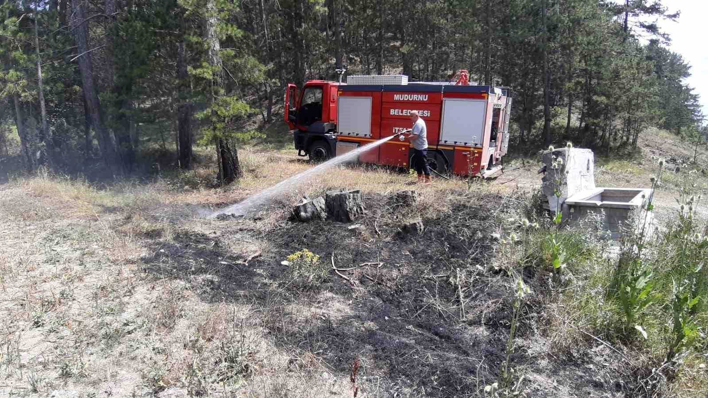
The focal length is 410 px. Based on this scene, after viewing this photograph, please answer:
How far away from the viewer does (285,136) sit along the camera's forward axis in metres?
25.5

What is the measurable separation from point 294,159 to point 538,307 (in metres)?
13.4

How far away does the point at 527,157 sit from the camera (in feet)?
65.2

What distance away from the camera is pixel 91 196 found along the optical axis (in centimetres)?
1024

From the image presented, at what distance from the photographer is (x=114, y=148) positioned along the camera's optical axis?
1577 centimetres

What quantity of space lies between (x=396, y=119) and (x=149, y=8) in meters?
8.75

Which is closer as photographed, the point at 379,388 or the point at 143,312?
the point at 379,388

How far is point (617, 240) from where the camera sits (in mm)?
5164

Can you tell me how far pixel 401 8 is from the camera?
2588 cm

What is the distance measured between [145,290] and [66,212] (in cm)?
511

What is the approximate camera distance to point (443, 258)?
5.26 m

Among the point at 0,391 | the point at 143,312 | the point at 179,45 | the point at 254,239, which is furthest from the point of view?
the point at 179,45

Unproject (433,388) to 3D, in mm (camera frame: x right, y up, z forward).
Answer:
(621, -1475, 3154)

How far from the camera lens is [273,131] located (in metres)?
27.0

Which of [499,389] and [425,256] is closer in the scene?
[499,389]

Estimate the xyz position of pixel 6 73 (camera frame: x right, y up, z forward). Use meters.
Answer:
(-12.15, 4.40, 14.17)

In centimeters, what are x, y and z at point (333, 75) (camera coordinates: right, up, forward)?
(-149, 914, 2998)

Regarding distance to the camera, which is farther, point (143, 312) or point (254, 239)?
point (254, 239)

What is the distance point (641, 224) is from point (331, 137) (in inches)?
396

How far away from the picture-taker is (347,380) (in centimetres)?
327

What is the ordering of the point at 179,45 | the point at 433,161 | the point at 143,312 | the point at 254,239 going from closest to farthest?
1. the point at 143,312
2. the point at 254,239
3. the point at 433,161
4. the point at 179,45

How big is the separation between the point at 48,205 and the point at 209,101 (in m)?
4.54

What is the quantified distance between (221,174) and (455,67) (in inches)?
729
